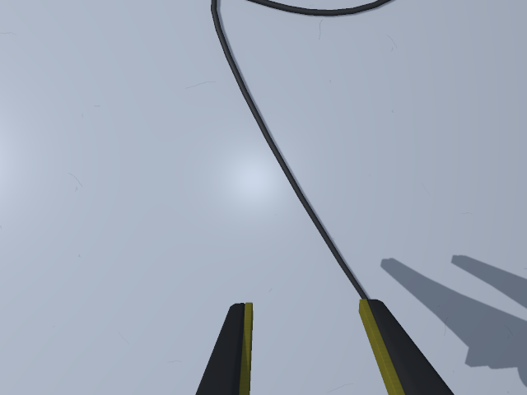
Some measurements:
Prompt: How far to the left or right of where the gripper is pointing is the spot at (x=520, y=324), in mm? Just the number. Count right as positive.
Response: 154

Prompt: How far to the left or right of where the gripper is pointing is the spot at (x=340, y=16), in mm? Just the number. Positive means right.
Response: 32

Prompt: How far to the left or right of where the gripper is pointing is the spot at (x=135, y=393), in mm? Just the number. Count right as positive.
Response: -85

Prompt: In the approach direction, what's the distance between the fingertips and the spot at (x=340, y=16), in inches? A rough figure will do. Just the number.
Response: 6

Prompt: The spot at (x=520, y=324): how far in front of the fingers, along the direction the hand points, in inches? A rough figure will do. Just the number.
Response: 4

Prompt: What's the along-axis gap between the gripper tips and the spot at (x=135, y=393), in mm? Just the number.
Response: 63

